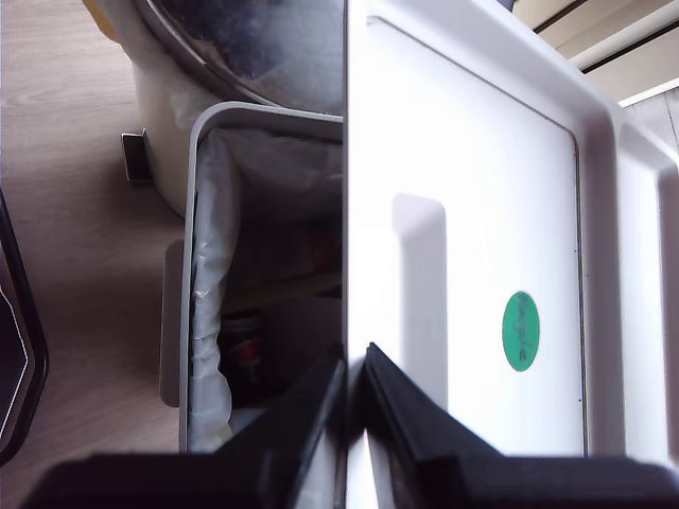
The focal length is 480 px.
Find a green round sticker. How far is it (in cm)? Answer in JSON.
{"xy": [522, 320], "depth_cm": 21.1}
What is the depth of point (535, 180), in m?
0.22
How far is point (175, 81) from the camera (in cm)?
30.8
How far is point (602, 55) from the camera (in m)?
0.49
